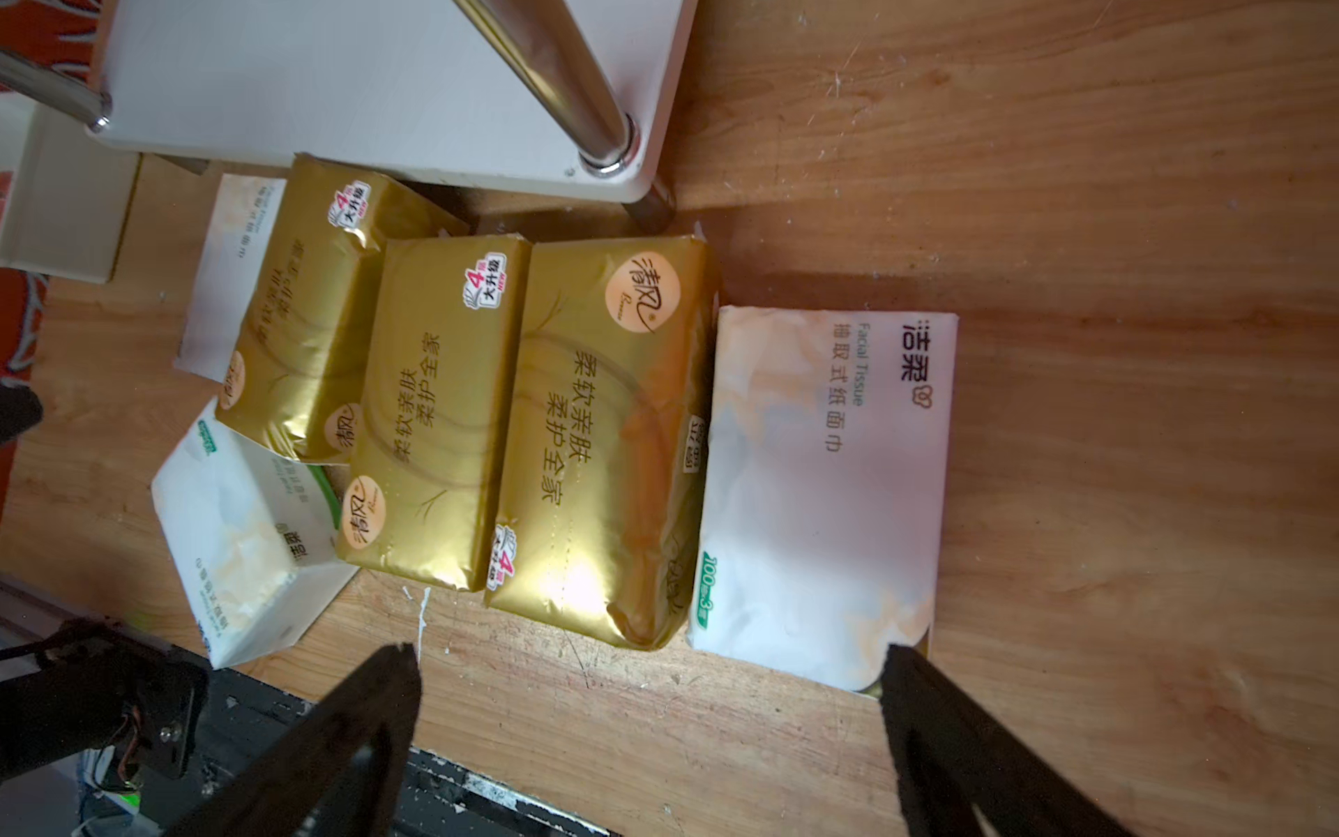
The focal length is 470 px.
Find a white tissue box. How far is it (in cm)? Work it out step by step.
Position in the image: (834, 385)
Endpoints: (706, 482), (942, 506)
Apparent size = sqrt((942 - 706)^2 + (506 - 482)^2) = 237 px
True size ≈ 8.5 cm
Distance = focal length * true size / apparent size = 470 * 8.5 / 237 = 16.9 cm
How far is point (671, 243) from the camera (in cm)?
19.1
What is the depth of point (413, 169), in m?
0.258
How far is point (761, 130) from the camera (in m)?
0.259
